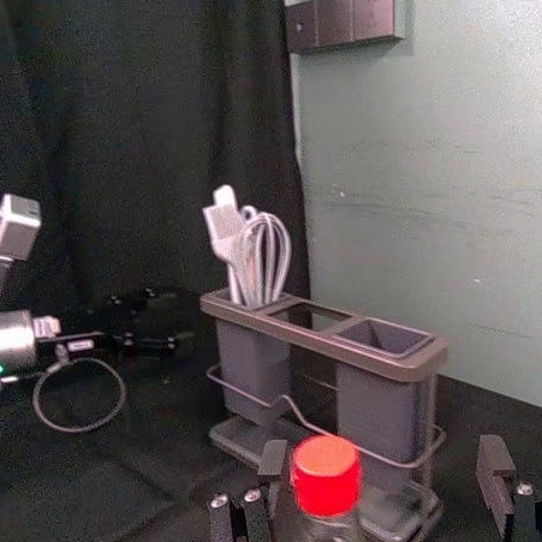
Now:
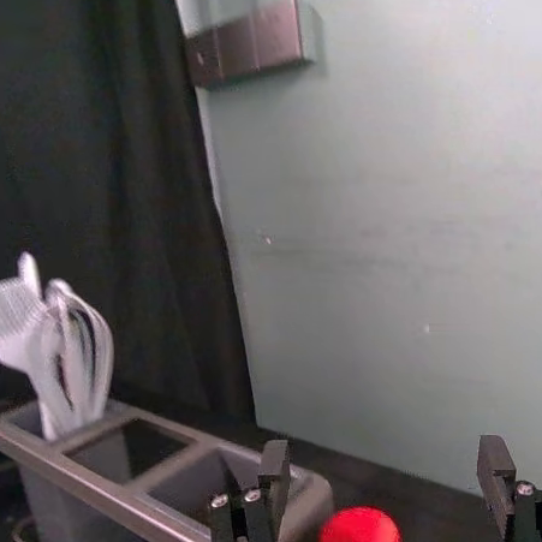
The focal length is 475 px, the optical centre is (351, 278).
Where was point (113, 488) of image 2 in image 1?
[312, 332]
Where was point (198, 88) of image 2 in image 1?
[293, 53]
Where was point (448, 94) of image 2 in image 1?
[521, 79]
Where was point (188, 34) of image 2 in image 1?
[287, 3]
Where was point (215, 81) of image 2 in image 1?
[310, 48]
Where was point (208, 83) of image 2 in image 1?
[302, 49]
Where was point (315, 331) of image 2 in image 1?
[375, 275]
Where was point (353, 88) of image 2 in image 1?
[436, 65]
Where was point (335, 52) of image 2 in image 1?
[423, 32]
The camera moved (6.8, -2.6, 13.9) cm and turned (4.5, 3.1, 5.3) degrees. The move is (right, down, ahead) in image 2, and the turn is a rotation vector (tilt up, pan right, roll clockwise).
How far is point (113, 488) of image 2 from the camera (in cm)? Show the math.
Same point in image 1: (312, 332)
Lens distortion: small
Corrected for the turn = (312, 332) rotated by (-4.5, -3.1, -5.3) degrees = (292, 375)
Disparity in x = 292 - 113 = 179 px
Pixels from centre = 292 - 351 = -59 px
Depth = (focal length * move right - pixels from centre * move ahead) / disparity = (475 * 6.8 - (-59) * 13.9) / 179 = (3230 - (-820.1)) / 179 = 4050.1 / 179 = 22.6 cm
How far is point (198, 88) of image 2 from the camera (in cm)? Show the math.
Same point in image 1: (293, 53)
Lens distortion: small
Corrected for the turn = (293, 53) rotated by (-4.5, -3.1, -5.3) degrees = (251, 103)
Disparity in x = 251 - 198 = 53 px
Pixels from centre = 251 - 351 = -100 px
Depth = (focal length * move right - pixels from centre * move ahead) / disparity = (475 * 6.8 - (-100) * 13.9) / 53 = (3230 - (-1390)) / 53 = 4620 / 53 = 87.2 cm
